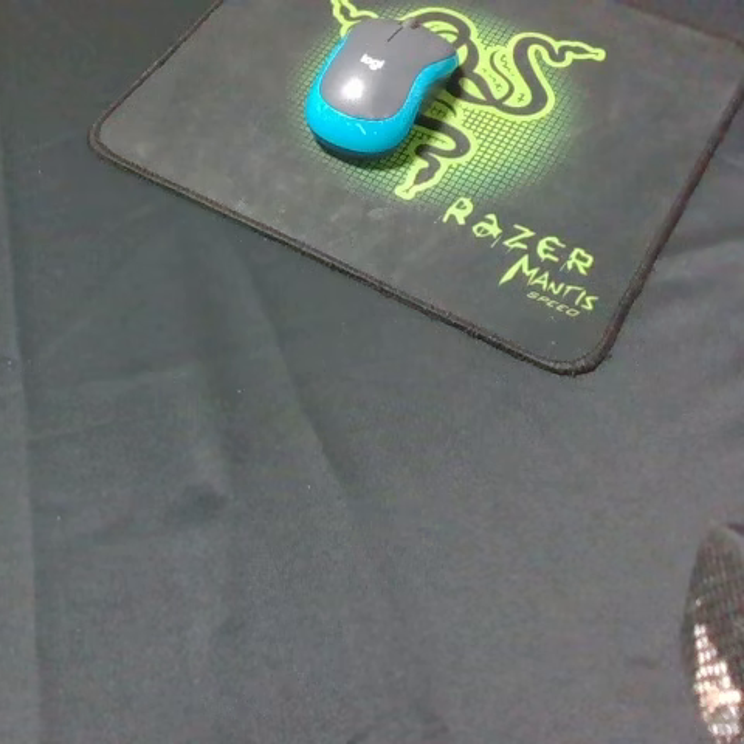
three-part gripper move to the mouse: right by 58 mm / up by 33 mm / forward by 363 mm
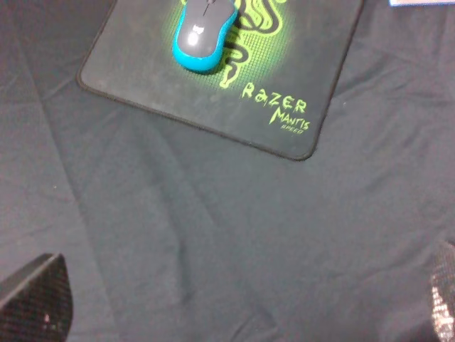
three-part gripper move to the mouse: left by 26 mm / up by 43 mm / forward by 372 mm
